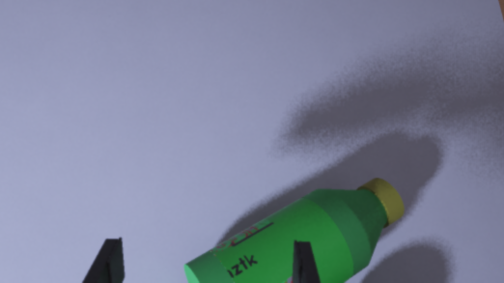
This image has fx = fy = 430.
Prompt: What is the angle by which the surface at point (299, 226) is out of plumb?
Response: 65 deg

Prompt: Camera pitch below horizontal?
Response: 63 deg

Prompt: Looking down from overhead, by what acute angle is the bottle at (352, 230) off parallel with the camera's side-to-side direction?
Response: 32 deg

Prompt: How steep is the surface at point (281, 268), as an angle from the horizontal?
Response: 5 deg

